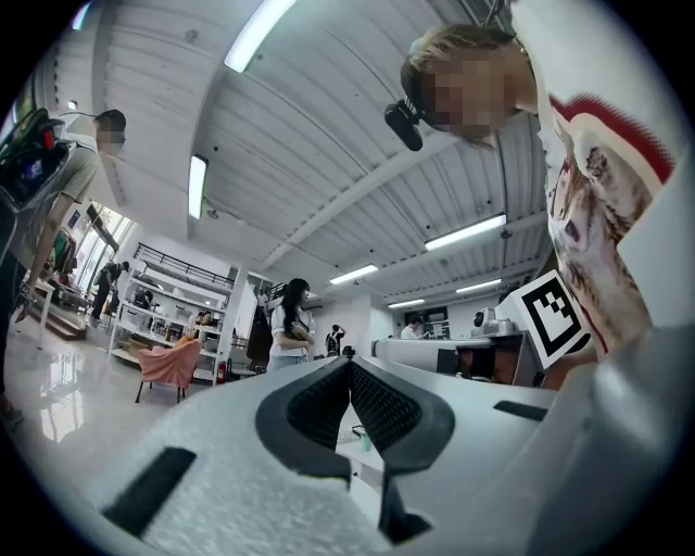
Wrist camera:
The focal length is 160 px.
In terms of distance from the camera, does the spot at (376, 256) exceed the spot at (311, 279)?
no

what is distance of the spot at (258, 210) to the camera
234 cm

Work out how far the spot at (316, 350) is from the camera's viewpoint.
558 cm

Please tell me the depth of the spot at (235, 344) as seen from the camera.
474 cm

Camera distance of the spot at (294, 352)?
125 cm

Would you say the spot at (451, 179) sits under 100 cm away from the camera?
no

Kindly provide the distance between the spot at (235, 344) and the spot at (451, 179).
700 cm

